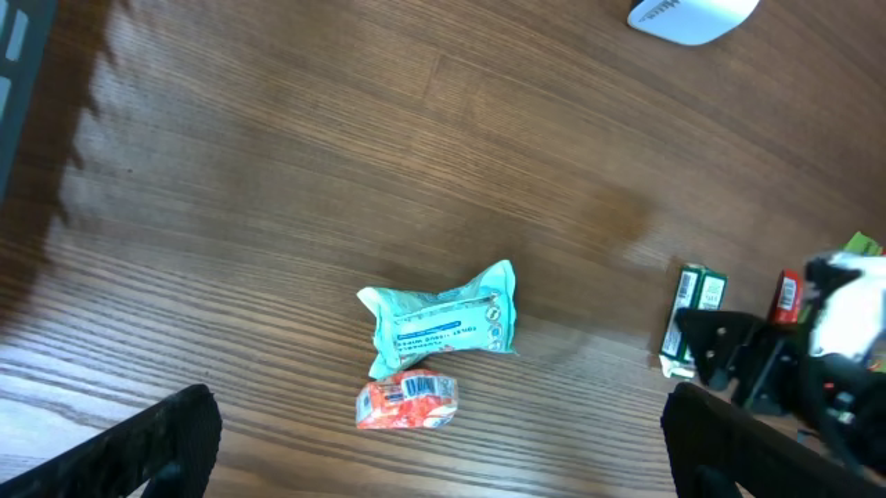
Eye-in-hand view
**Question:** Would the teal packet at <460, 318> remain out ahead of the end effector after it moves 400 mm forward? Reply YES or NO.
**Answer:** NO

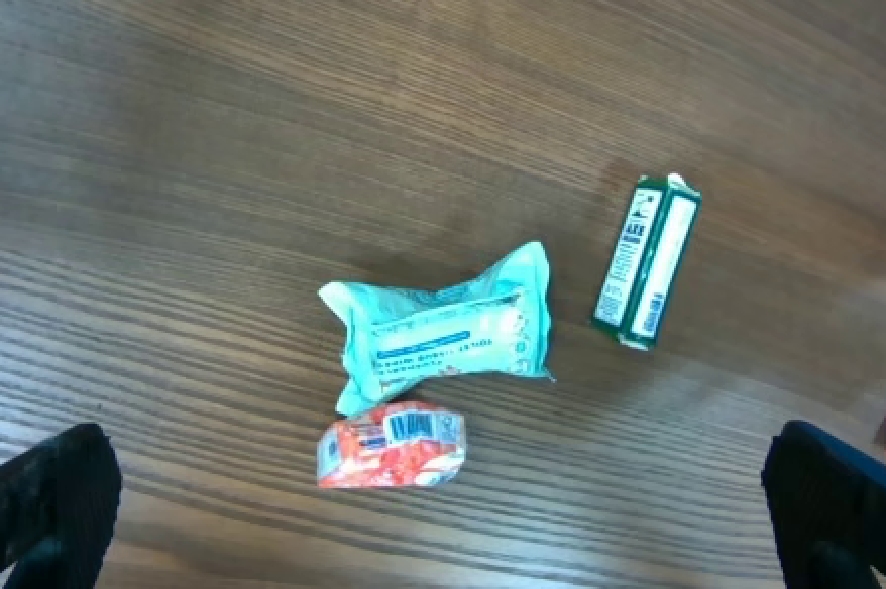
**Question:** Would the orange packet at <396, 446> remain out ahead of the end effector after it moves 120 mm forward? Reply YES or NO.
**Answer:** YES

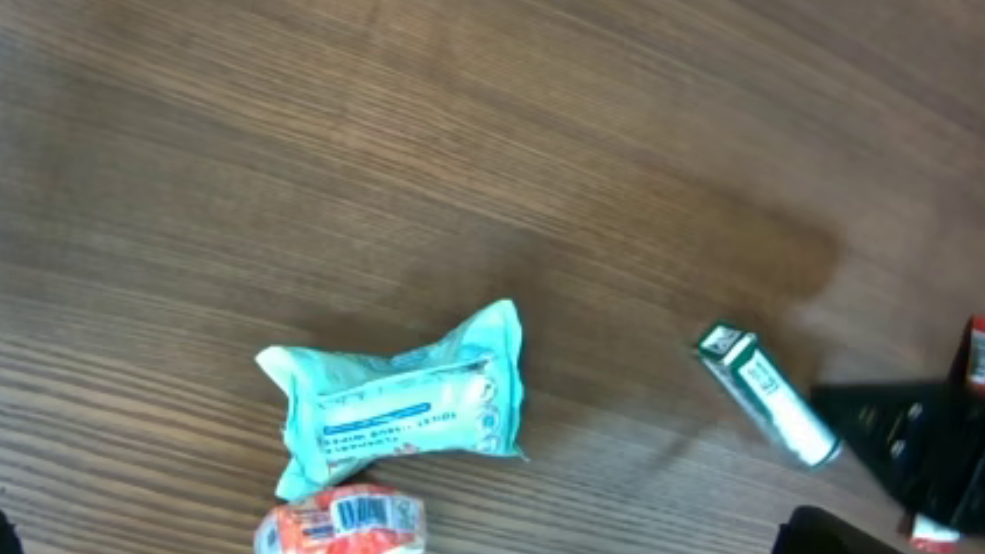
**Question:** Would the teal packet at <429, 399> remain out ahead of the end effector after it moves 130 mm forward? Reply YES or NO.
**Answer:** YES

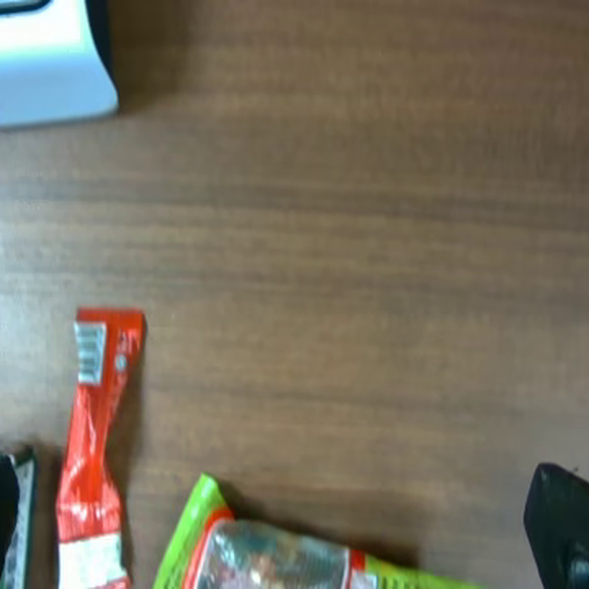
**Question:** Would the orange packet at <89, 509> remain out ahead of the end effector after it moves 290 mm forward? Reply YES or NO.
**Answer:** NO

